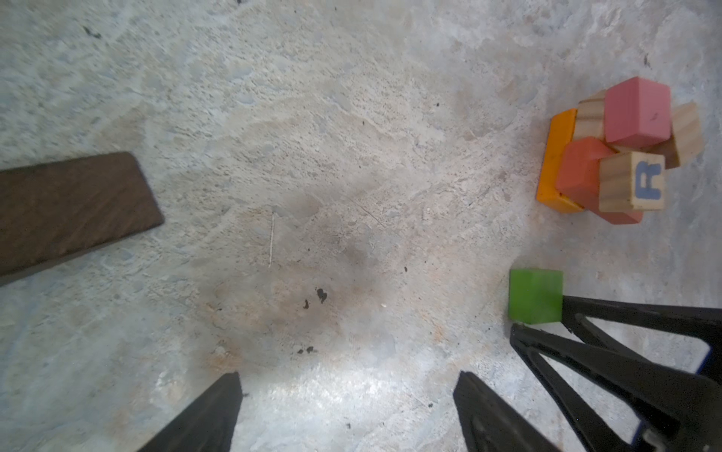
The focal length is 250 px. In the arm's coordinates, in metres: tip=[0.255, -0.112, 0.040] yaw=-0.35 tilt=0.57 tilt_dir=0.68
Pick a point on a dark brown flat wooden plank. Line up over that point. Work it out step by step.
Dark brown flat wooden plank: pixel (70, 207)
Going straight down, the gripper lands at: (323, 349)
Offset right in the image ≈ -0.094 m
Offset up in the image ≈ 0.062 m
Image right, in the arm's axes = (cos(yaw), sin(yaw)) = (cos(-0.35), sin(-0.35)) = (0.939, -0.343)
Image up, in the arm's axes = (-sin(yaw), cos(yaw)) = (0.343, 0.939)
Move = offset right × image right + offset up × image up = -0.094 × (0.939, -0.343) + 0.062 × (0.343, 0.939) = (-0.067, 0.090) m
Goal = tip + move = (0.255, -0.112) + (-0.067, 0.090) = (0.188, -0.022) m
Length of the move = √((-0.067)² + 0.090²) = 0.112 m
Already lined up (within 0.02 m)? 0.112 ≥ 0.02, so no
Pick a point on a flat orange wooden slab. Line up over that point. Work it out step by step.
Flat orange wooden slab: pixel (555, 164)
Going straight down, the gripper lands at: (323, 349)
Offset right in the image ≈ 0.153 m
Offset up in the image ≈ 0.098 m
Image right, in the arm's axes = (cos(yaw), sin(yaw)) = (cos(-0.35), sin(-0.35)) = (0.939, -0.343)
Image up, in the arm's axes = (-sin(yaw), cos(yaw)) = (0.343, 0.939)
Move = offset right × image right + offset up × image up = 0.153 × (0.939, -0.343) + 0.098 × (0.343, 0.939) = (0.177, 0.040) m
Goal = tip + move = (0.255, -0.112) + (0.177, 0.040) = (0.432, -0.072) m
Length of the move = √(0.177² + 0.040²) = 0.181 m
Already lined up (within 0.02 m)? 0.181 ≥ 0.02, so no
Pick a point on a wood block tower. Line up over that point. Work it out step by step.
Wood block tower: pixel (609, 156)
Going straight down, the gripper lands at: (323, 349)
Offset right in the image ≈ 0.157 m
Offset up in the image ≈ 0.096 m
Image right, in the arm's axes = (cos(yaw), sin(yaw)) = (cos(-0.35), sin(-0.35)) = (0.939, -0.343)
Image up, in the arm's axes = (-sin(yaw), cos(yaw)) = (0.343, 0.939)
Move = offset right × image right + offset up × image up = 0.157 × (0.939, -0.343) + 0.096 × (0.343, 0.939) = (0.180, 0.036) m
Goal = tip + move = (0.255, -0.112) + (0.180, 0.036) = (0.435, -0.076) m
Length of the move = √(0.180² + 0.036²) = 0.184 m
Already lined up (within 0.02 m)? 0.184 ≥ 0.02, so no
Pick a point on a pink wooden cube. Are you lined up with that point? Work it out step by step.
Pink wooden cube: pixel (636, 113)
Going straight down, the gripper lands at: (323, 349)
Offset right in the image ≈ 0.162 m
Offset up in the image ≈ 0.116 m
Image right, in the arm's axes = (cos(yaw), sin(yaw)) = (cos(-0.35), sin(-0.35)) = (0.939, -0.343)
Image up, in the arm's axes = (-sin(yaw), cos(yaw)) = (0.343, 0.939)
Move = offset right × image right + offset up × image up = 0.162 × (0.939, -0.343) + 0.116 × (0.343, 0.939) = (0.192, 0.053) m
Goal = tip + move = (0.255, -0.112) + (0.192, 0.053) = (0.447, -0.059) m
Length of the move = √(0.192² + 0.053²) = 0.199 m
Lined up (within 0.02 m)? 0.199 ≥ 0.02, so no
